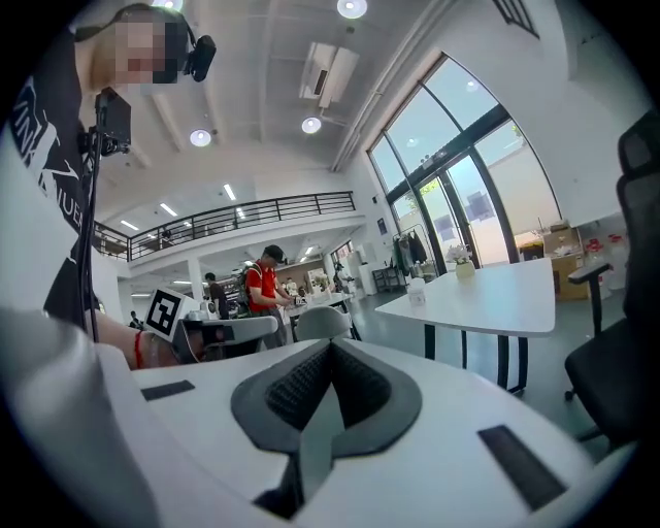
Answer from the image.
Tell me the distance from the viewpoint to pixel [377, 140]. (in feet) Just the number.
13.0
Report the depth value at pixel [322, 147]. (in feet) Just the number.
16.8
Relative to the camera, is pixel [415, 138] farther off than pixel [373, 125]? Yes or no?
No.
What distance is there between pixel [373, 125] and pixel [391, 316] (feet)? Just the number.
16.4
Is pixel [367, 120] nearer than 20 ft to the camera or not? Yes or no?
Yes.
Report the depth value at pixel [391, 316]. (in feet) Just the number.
2.1
